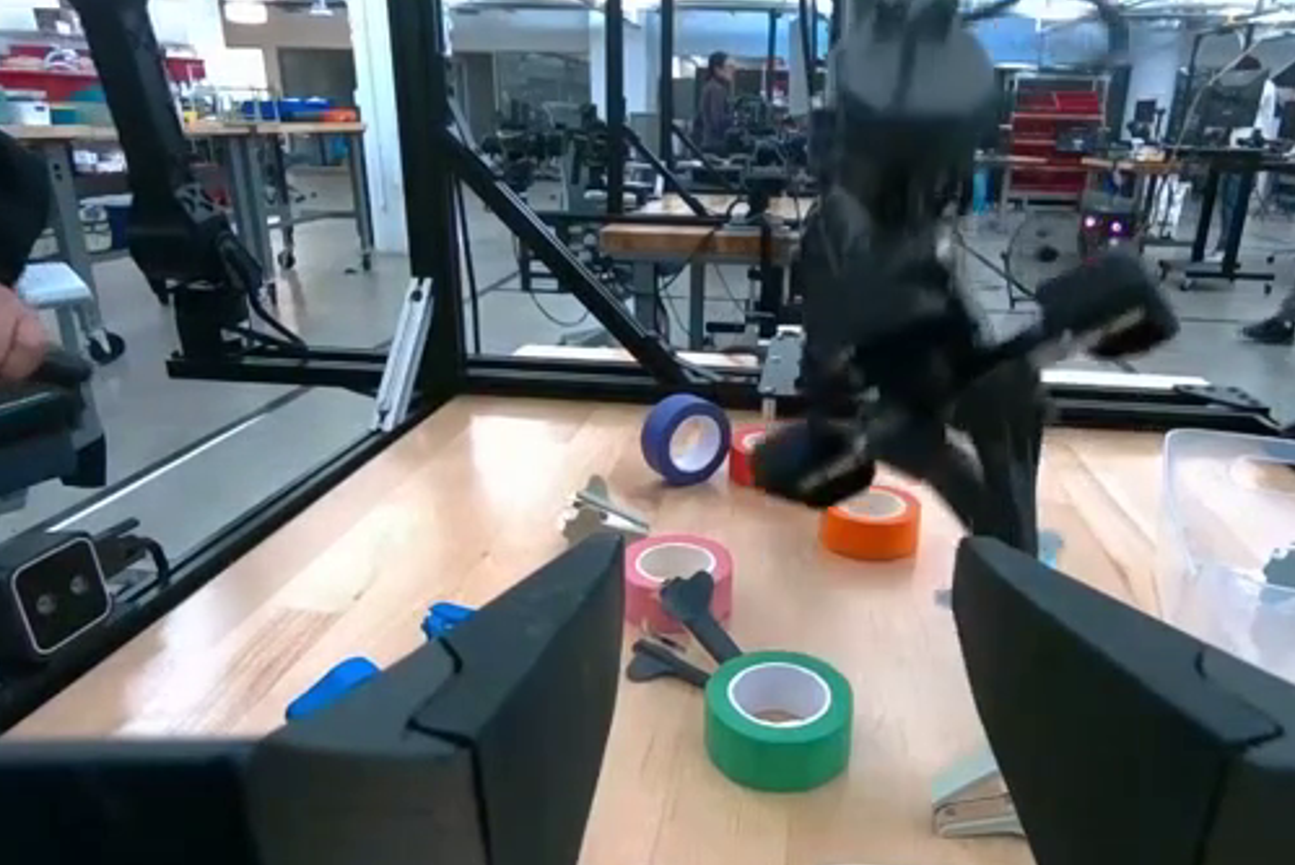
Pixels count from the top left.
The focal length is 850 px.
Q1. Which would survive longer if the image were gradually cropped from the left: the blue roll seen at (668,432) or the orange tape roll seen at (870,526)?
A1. the orange tape roll

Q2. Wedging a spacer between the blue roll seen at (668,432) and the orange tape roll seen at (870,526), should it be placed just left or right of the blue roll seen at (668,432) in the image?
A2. right

